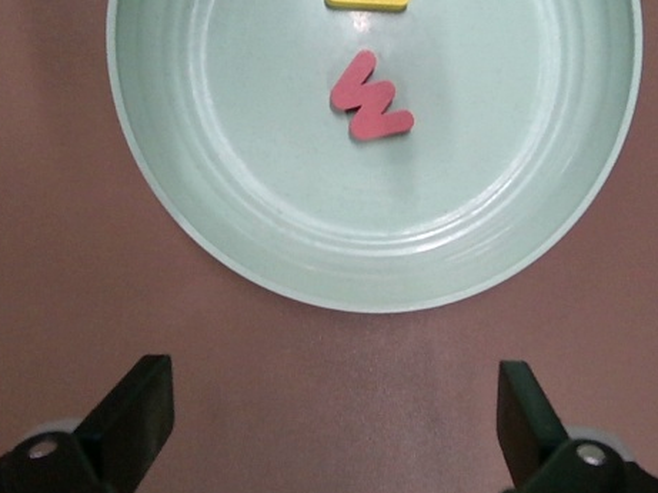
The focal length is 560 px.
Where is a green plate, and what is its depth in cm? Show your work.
Location: (197, 215)
Edges: (109, 70), (640, 70)
Apparent size = 640 − 109 = 531 px
Actual size ≈ 19.7 cm
Distance from the camera = focal length × actual size / apparent size = 560 × 19.7 / 531 = 20.8 cm
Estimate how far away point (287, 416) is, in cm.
24.2
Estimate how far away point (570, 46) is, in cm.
22.8
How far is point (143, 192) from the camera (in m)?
0.226
